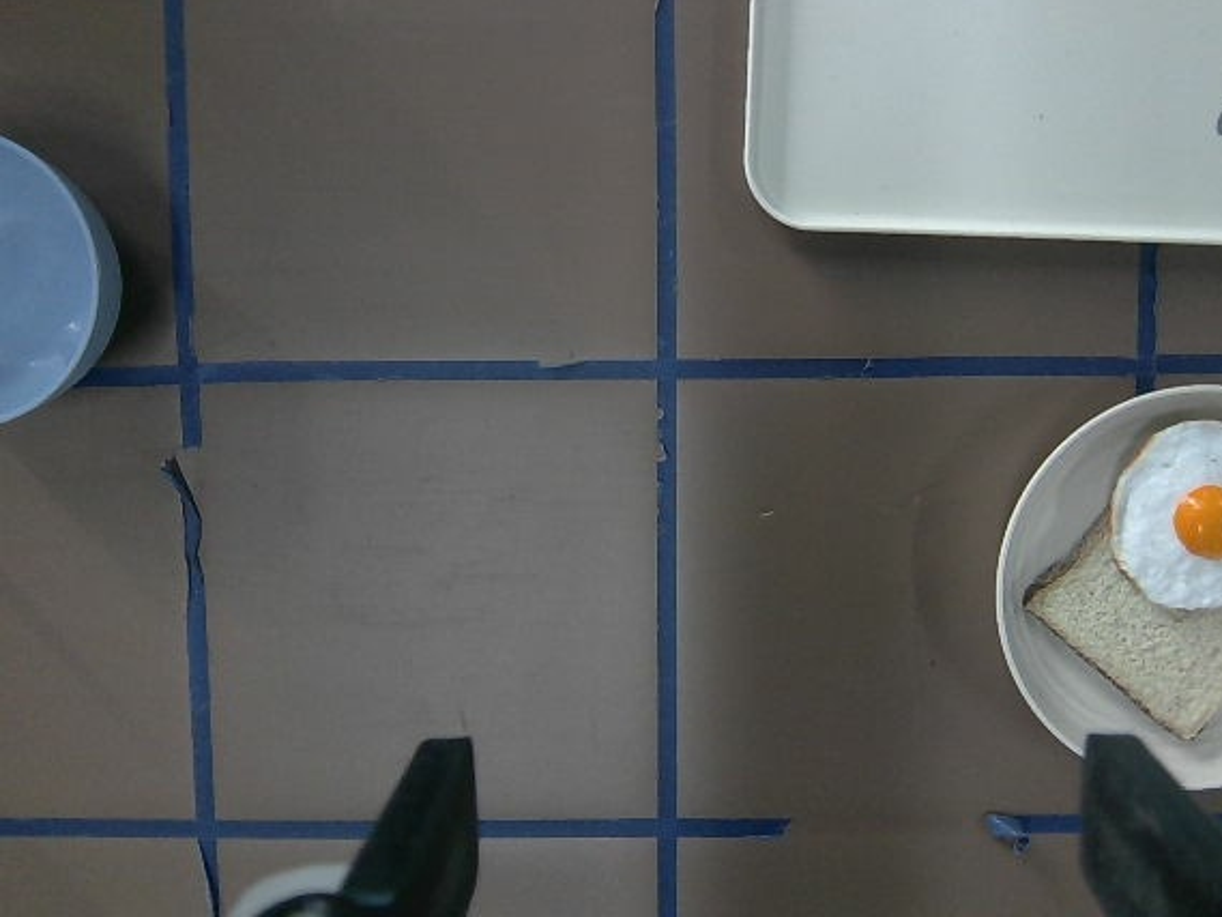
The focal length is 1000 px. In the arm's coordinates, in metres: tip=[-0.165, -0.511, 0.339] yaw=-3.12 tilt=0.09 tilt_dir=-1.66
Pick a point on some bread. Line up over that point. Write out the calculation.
Bread: at (1175, 660)
Spot straight below the gripper: (717, 499)
Offset right in the image ≈ 0.225 m
Offset up in the image ≈ -0.083 m
Image right, in the arm's axes = (cos(yaw), sin(yaw)) = (cos(-3.12), sin(-3.12)) = (-1.000, -0.022)
Image up, in the arm's axes = (-sin(yaw), cos(yaw)) = (0.022, -1.000)
Move = offset right × image right + offset up × image up = 0.225 × (-1.000, -0.022) + (-0.083) × (0.022, -1.000) = (-0.227, 0.078) m
Target = tip + move = (-0.165, -0.511) + (-0.227, 0.078) = (-0.392, -0.433) m
Distance to move = √((-0.227)² + 0.078²) = 0.240 m
Already lined up (within 0.02 m)? 0.240 ≥ 0.02, so no
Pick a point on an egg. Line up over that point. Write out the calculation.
Egg: at (1205, 507)
Spot straight below the gripper: (717, 499)
Offset right in the image ≈ 0.232 m
Offset up in the image ≈ -0.005 m
Image right, in the arm's axes = (cos(yaw), sin(yaw)) = (cos(-3.12), sin(-3.12)) = (-1.000, -0.022)
Image up, in the arm's axes = (-sin(yaw), cos(yaw)) = (0.022, -1.000)
Move = offset right × image right + offset up × image up = 0.232 × (-1.000, -0.022) + (-0.005) × (0.022, -1.000) = (-0.232, 0.000) m
Target = tip + move = (-0.165, -0.511) + (-0.232, 0.000) = (-0.397, -0.511) m
Distance to move = √((-0.232)² + 0.000²) = 0.232 m
Already lined up (within 0.02 m)? 0.232 ≥ 0.02, so no
